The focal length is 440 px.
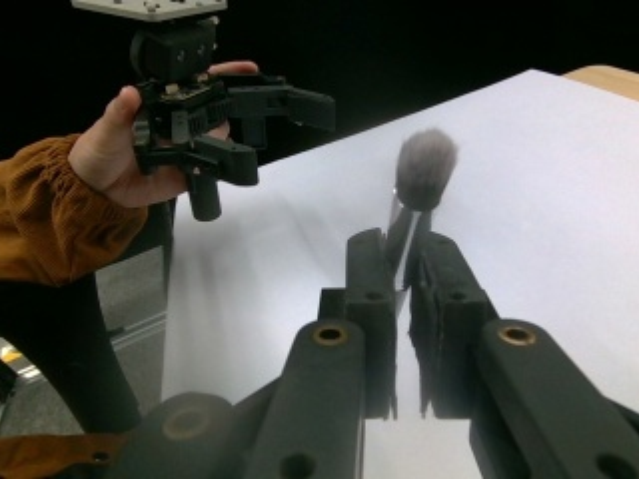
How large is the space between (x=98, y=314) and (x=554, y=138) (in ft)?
1.596

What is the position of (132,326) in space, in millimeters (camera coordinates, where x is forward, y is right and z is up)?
(1564, -642, -301)

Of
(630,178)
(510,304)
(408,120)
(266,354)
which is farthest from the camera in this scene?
(408,120)

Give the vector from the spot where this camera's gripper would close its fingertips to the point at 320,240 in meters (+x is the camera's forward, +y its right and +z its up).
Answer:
(0.279, -0.017, 0.005)

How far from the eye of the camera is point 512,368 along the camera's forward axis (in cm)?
5.9

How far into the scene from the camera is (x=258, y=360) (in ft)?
0.988

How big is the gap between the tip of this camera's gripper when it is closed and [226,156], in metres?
0.163

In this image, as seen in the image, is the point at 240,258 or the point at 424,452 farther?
the point at 240,258

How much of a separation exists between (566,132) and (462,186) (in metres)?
0.128

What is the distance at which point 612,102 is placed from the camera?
432 millimetres

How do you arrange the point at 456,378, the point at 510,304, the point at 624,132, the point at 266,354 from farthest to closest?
1. the point at 624,132
2. the point at 266,354
3. the point at 510,304
4. the point at 456,378

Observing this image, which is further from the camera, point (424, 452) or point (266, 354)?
point (266, 354)

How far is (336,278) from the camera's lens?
34.2cm

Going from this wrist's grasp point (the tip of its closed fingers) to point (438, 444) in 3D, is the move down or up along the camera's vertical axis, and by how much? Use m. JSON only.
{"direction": "down", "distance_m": 0.099}

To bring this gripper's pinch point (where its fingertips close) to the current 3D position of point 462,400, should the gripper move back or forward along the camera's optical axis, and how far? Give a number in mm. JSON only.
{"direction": "back", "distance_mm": 33}

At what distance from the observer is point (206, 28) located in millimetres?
296

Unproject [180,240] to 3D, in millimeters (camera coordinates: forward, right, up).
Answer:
(463, -142, -1)

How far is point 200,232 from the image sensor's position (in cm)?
46.3

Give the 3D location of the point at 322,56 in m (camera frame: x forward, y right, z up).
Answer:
(0.776, 0.007, 0.327)

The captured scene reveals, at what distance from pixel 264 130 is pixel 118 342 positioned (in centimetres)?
139.9

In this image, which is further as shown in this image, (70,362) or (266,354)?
(70,362)

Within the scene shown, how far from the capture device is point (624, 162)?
0.350 metres

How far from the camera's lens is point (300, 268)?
0.367 metres

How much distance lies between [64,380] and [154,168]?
0.315m

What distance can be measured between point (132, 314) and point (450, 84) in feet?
4.378

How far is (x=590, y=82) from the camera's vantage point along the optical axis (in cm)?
53.0

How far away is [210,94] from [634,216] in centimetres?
31.9
